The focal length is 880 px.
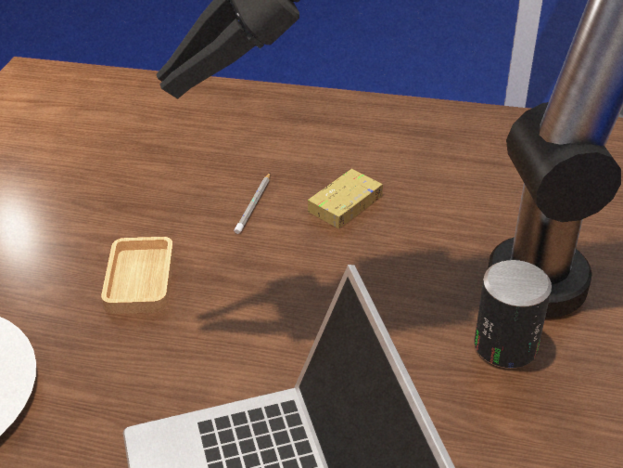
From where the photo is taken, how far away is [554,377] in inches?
40.62

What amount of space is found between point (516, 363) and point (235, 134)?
0.615 metres

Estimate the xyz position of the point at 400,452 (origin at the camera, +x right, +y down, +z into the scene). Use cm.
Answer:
(7.9, 19.4, 78.9)

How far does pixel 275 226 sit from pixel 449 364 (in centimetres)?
33.3

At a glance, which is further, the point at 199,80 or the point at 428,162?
the point at 428,162

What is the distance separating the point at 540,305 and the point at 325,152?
0.504 metres

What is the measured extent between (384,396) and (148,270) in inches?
18.26

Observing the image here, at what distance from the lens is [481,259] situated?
1187mm

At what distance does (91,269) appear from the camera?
1183mm

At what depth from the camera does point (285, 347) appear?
1.072m

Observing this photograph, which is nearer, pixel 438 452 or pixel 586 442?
pixel 438 452

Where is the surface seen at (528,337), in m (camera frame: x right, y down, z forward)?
(0.245, 0.116, 1.008)

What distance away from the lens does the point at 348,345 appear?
35.30 inches

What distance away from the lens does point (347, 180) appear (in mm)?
1286

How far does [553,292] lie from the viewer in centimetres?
108.7

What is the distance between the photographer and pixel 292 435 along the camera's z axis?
3.140ft

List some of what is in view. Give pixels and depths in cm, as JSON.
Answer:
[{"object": "box", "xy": [345, 198], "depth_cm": 125.4}, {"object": "can", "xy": [512, 313], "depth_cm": 98.1}, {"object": "tray", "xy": [138, 275], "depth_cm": 116.9}]
